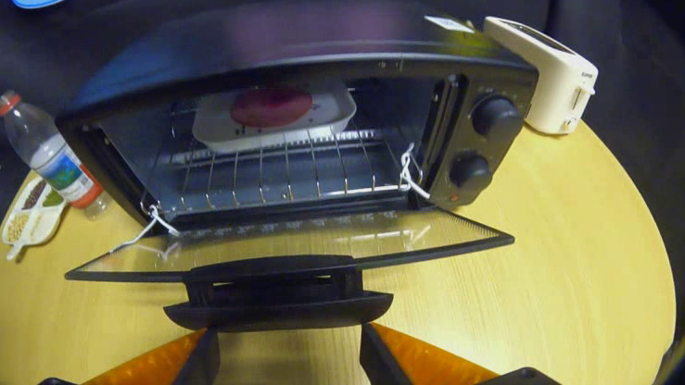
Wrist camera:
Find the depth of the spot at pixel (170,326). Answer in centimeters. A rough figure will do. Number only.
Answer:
21
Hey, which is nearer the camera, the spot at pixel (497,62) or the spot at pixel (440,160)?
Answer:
spot at pixel (497,62)
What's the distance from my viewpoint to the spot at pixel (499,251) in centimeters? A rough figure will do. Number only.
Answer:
28
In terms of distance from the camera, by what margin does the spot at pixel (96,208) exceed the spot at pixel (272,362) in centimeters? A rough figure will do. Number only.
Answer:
8
